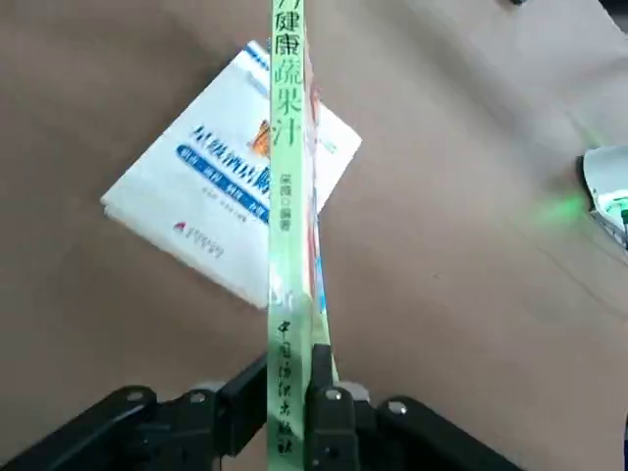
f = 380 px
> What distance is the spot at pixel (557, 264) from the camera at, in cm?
69.2cm
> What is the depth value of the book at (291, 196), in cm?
12.7cm
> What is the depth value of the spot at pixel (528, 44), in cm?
82.6cm
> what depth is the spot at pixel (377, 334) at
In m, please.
0.471m
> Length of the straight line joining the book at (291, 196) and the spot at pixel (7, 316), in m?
0.311m
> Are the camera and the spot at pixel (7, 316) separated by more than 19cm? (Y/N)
Y
